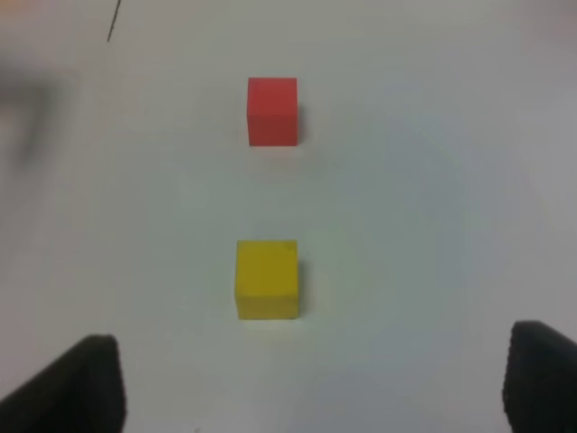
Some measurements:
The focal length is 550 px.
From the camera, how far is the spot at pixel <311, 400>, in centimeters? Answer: I'd say 34.3 centimeters.
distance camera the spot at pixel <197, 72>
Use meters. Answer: 0.516 meters or so.
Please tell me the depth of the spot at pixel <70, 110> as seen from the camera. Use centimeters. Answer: Somewhere near 48.5 centimeters.
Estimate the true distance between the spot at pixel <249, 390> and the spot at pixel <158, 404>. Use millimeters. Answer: Looks like 56 millimeters.
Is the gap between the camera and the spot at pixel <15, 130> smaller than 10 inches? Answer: no
